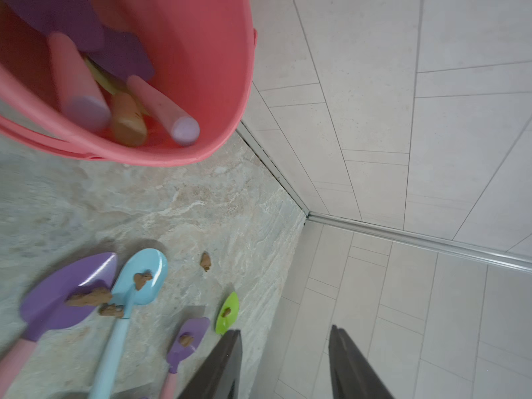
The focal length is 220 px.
With y pointing up, when moving the mouse from the pink trowel handle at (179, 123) to the purple hand trowel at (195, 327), is the vertical offset negative or positive?
Answer:
negative
To centre the pink trowel handle in the next shot, should the wrist yaw right or left?
Answer:
left
Suppose a depth sensor read the purple hand trowel as exactly as far away as the pink trowel handle, and the reading for the pink trowel handle was accurate. Was the reading for the purple hand trowel too low or too high?
Answer:
too low
